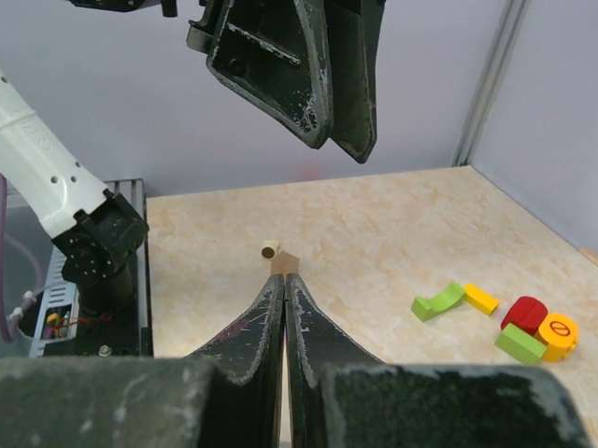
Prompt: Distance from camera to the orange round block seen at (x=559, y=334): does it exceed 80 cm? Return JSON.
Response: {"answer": false}

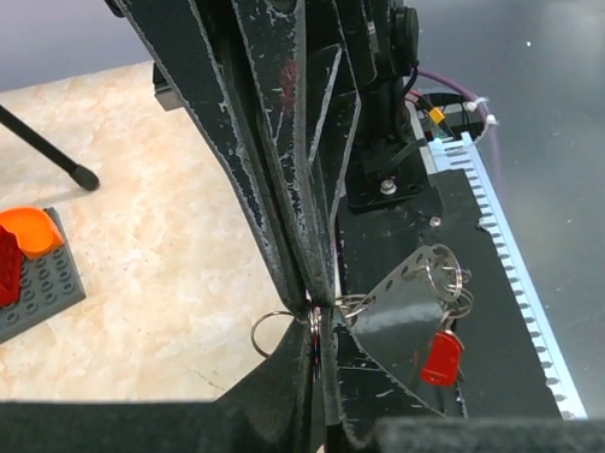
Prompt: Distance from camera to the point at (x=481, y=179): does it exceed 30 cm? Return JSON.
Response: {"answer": true}

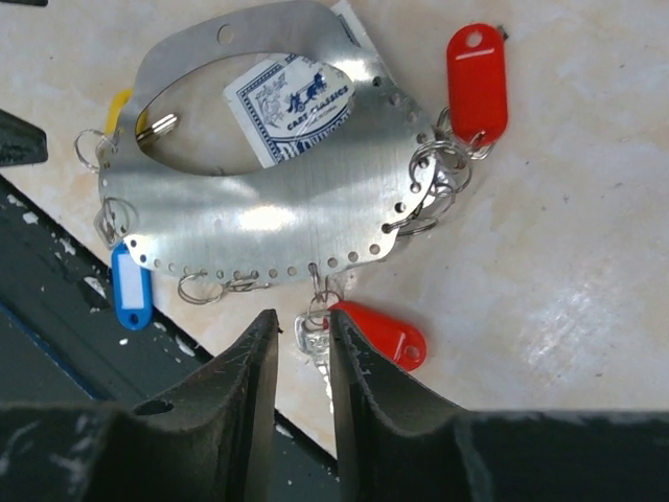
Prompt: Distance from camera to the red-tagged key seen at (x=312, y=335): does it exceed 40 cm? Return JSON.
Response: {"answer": false}

